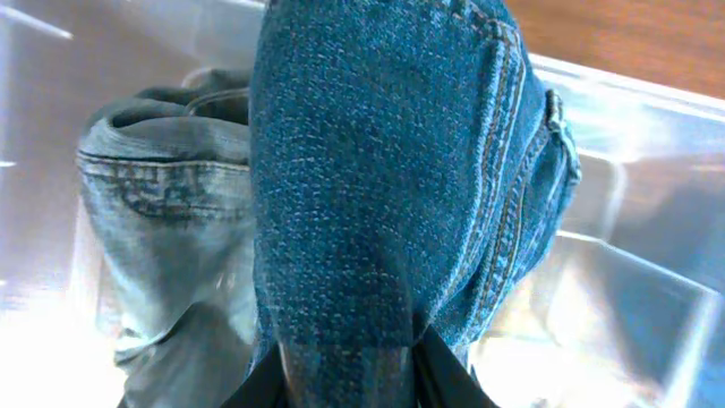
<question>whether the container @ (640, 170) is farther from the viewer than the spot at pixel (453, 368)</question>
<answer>Yes.</answer>
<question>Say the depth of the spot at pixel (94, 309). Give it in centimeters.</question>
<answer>About 29.0 centimeters from the camera.</answer>
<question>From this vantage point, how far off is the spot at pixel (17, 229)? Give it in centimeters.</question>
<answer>I'd say 27.7 centimeters.</answer>
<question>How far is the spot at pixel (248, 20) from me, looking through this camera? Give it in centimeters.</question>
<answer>Its depth is about 27.1 centimeters.</answer>
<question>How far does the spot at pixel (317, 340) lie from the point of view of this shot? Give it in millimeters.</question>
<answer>Maybe 69 millimeters.</answer>
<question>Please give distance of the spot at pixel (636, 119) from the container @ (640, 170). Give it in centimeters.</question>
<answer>About 4.4 centimeters.</answer>
